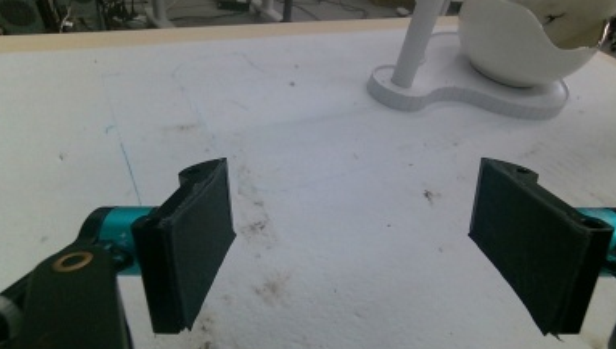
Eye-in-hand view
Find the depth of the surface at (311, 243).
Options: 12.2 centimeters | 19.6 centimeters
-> 19.6 centimeters
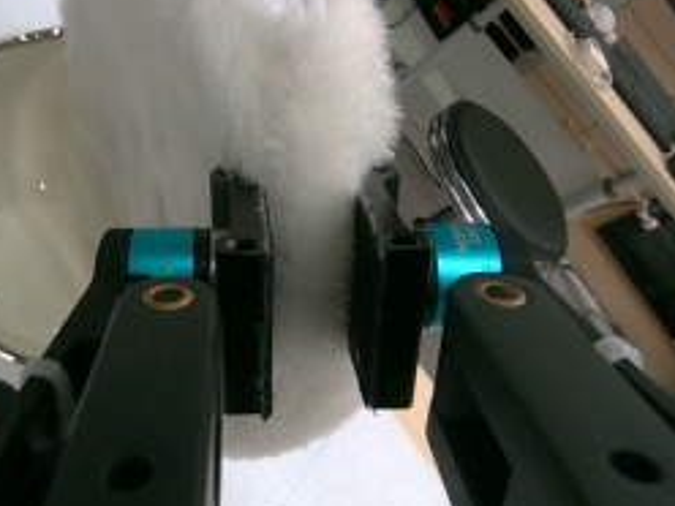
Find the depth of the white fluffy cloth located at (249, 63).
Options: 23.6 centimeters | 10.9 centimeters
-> 10.9 centimeters
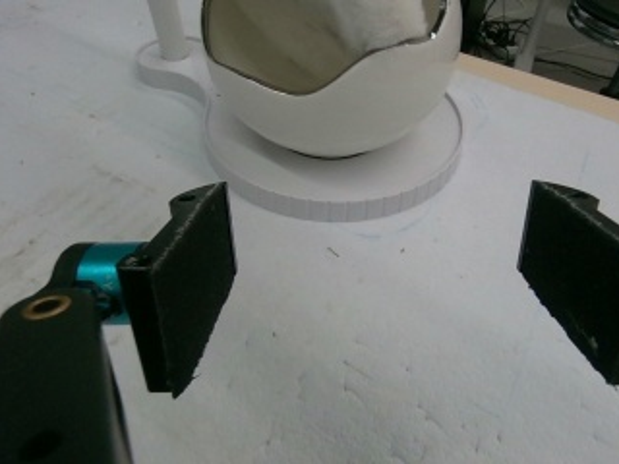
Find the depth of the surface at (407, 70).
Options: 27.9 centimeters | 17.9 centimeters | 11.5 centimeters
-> 17.9 centimeters
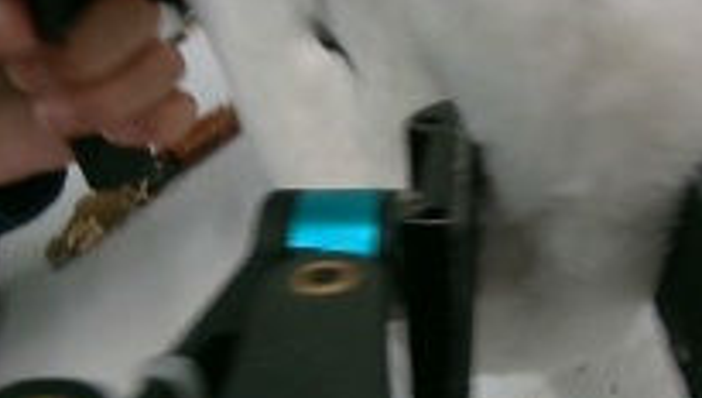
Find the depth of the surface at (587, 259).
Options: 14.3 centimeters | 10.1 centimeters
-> 10.1 centimeters
